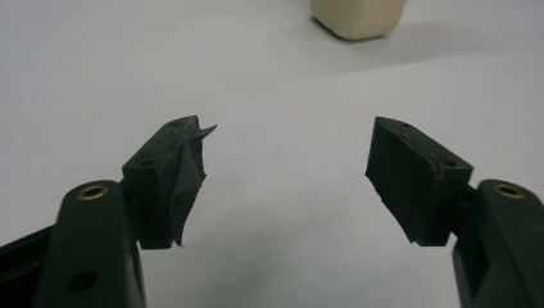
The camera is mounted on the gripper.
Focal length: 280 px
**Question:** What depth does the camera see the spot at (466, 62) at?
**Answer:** Roughly 296 mm.

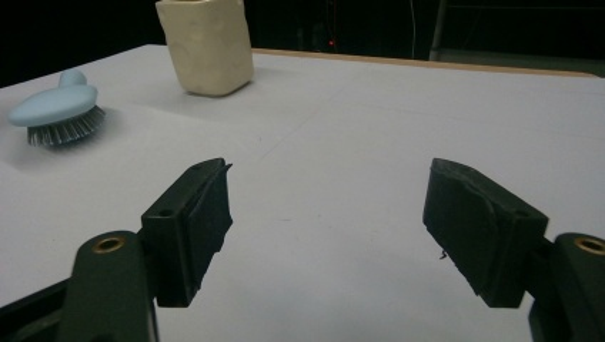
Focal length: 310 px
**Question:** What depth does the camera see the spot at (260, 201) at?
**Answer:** Roughly 216 mm.

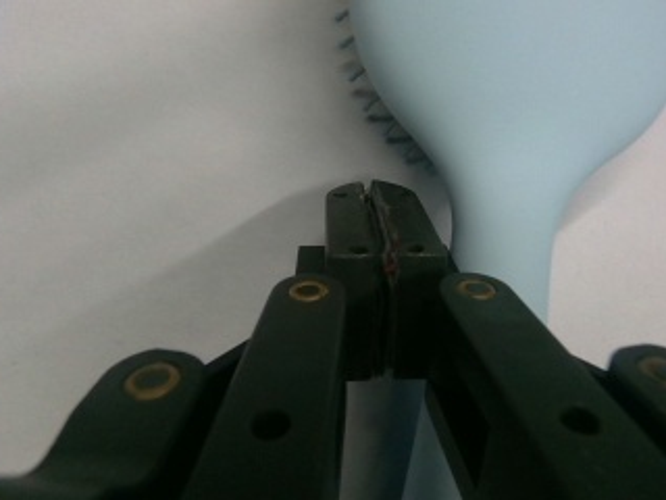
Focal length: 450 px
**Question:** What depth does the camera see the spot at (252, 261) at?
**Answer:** Roughly 107 mm.

